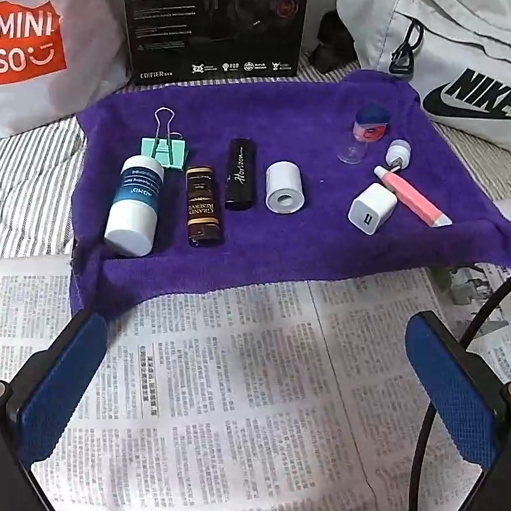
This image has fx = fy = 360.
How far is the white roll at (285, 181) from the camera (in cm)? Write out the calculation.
Actual span ~ 4.2 cm
Edges: (285, 161), (285, 213)
Span in pixels = 213 - 161 = 52 px
Distance from the camera = focal length * actual span / span in pixels = 360 * 4.2 / 52 = 29.1 cm
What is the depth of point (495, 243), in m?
0.257
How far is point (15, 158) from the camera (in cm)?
32.9
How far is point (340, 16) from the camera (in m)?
0.420
